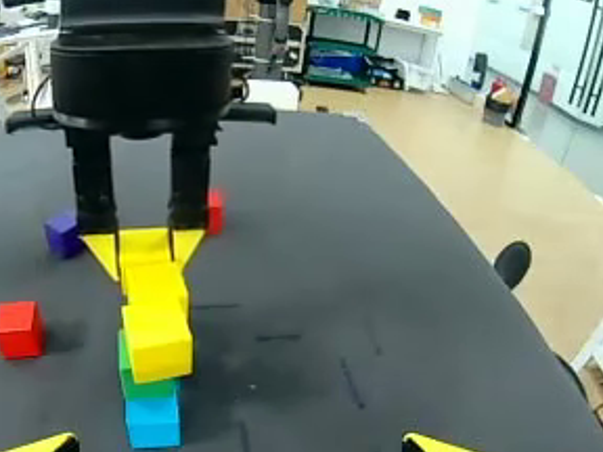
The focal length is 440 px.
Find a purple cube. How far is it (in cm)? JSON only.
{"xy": [63, 233], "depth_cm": 36.5}
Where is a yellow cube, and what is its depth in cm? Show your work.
Pixel: (155, 331)
Edges: (153, 306), (165, 378)
Size in pixels = √((165 − 153)² + (378 − 306)²) = 73 px
Actual size ≈ 3.7 cm
Distance = focal length × actual size / size in pixels = 440 × 3.7 / 73 = 22.3 cm
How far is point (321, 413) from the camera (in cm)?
28.6
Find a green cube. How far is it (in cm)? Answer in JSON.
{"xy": [155, 394], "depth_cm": 24.3}
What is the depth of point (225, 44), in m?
0.141
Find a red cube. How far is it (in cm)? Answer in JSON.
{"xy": [17, 327], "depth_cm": 27.5}
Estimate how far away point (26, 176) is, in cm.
49.5
